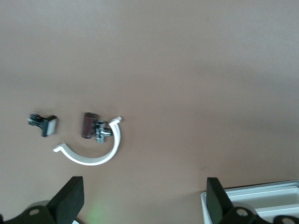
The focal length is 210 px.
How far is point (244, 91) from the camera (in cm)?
50.6
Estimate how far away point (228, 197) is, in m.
0.123
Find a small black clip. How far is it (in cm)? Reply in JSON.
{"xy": [44, 123], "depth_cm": 50.9}
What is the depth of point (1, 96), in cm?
51.7
